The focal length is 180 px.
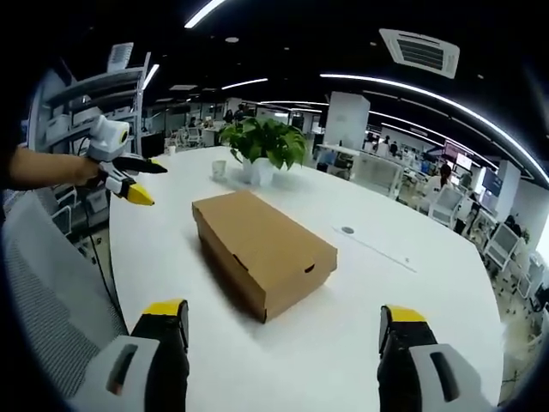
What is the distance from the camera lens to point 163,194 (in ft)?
2.009

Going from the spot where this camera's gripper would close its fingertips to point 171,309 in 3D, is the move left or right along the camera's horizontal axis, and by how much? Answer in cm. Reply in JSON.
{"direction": "left", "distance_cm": 7.8}

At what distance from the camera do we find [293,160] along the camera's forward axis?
775 mm

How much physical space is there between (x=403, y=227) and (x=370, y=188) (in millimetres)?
1331

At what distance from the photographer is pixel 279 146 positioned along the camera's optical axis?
0.691 meters

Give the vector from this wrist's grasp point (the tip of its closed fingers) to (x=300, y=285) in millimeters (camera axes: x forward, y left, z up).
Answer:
(134, -16, -43)

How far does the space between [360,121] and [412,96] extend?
1975 millimetres

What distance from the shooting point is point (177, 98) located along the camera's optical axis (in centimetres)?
463.4

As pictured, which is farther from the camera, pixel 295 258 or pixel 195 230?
pixel 195 230

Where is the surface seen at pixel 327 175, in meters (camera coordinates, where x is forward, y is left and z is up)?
(1.113, -0.285, 0.286)

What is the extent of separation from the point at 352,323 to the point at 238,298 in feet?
0.681

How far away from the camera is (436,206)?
175.0 centimetres

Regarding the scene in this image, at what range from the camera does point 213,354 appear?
0.190m

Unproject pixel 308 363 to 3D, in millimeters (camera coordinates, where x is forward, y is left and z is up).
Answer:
(199, -37, -206)

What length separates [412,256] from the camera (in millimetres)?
451

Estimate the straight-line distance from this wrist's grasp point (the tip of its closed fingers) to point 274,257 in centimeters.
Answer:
13.1

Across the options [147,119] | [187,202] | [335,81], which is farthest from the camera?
[147,119]

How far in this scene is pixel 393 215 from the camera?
0.708 m

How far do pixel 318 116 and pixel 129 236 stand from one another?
6318mm

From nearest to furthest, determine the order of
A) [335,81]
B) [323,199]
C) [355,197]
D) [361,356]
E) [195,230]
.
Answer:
[361,356] → [195,230] → [323,199] → [355,197] → [335,81]

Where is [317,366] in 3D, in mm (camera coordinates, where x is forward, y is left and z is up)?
(193, -50, -210)

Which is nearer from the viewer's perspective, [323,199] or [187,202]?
[187,202]

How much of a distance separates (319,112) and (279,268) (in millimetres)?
6369

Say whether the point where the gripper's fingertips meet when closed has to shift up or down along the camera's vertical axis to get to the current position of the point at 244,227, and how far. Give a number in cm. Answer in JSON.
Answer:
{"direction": "up", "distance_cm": 4.2}

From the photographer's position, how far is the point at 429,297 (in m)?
0.306

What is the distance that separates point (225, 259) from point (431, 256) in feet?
2.060
